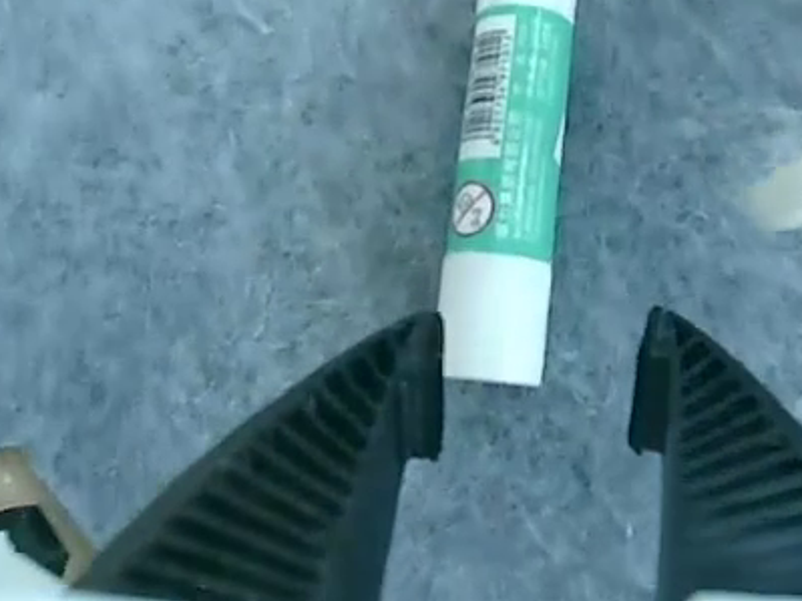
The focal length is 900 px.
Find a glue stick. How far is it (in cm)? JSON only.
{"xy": [517, 157], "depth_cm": 16.2}
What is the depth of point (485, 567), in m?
0.159
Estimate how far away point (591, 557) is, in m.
0.156
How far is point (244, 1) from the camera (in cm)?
19.8
